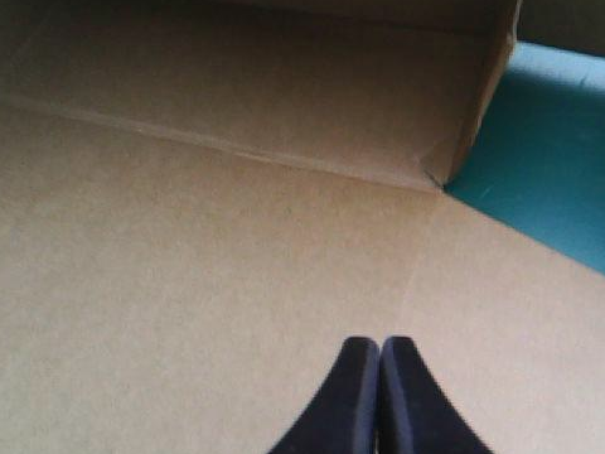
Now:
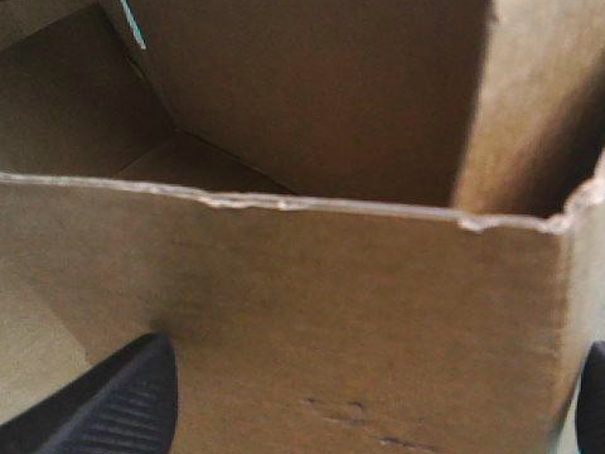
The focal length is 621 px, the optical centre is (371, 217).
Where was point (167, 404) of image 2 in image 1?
on the gripper
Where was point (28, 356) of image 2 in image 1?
[38, 192]
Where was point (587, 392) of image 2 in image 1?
on the gripper
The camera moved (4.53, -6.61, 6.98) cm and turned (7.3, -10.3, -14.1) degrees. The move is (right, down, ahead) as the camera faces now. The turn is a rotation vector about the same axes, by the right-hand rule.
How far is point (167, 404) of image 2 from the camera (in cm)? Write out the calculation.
Match in image 1: it moves with the camera, so can't triangulate
Depth by eye ≈ 11.6 cm
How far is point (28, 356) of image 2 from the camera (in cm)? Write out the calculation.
Match in image 1: (38, 192)
Lens distortion: small
With the camera's turn undone = (38, 192) rotated by (-7.3, 10.3, 14.1) degrees = (176, 208)
Shift in x = 176 − 28 = 148 px
Pixels from centre = 176 − 371 = -195 px
Depth = (focal length × move right − pixels from centre × move ahead) / shift = (621 × 4.53 − (-195) × 6.98) / 148 = (2813.13 − (-1361.1)) / 148 = 4174.23 / 148 = 28.2 cm
